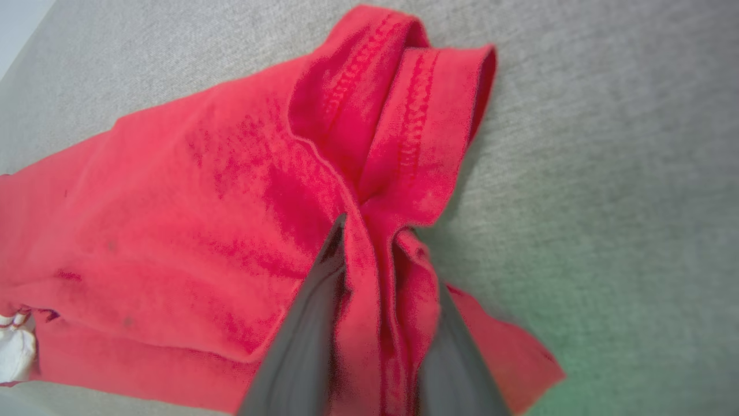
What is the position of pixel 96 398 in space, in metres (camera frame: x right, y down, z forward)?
(-0.175, 0.125, 0.169)

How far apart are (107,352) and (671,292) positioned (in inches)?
9.30

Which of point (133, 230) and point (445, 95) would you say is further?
point (133, 230)

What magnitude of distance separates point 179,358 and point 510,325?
0.14 meters

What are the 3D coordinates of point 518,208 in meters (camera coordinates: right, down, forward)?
(0.043, 0.001, 0.079)

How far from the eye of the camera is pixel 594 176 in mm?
73

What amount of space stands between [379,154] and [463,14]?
0.168ft

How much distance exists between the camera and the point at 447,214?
0.09 metres

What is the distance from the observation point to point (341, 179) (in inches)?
3.48

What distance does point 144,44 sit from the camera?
0.16 meters

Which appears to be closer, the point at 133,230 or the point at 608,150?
the point at 608,150

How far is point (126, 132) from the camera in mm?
138

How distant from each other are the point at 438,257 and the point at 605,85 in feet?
0.21

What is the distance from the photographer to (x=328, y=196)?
3.88 inches

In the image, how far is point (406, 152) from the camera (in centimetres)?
8.6

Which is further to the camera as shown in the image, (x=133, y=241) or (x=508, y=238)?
(x=133, y=241)

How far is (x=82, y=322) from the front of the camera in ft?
0.47
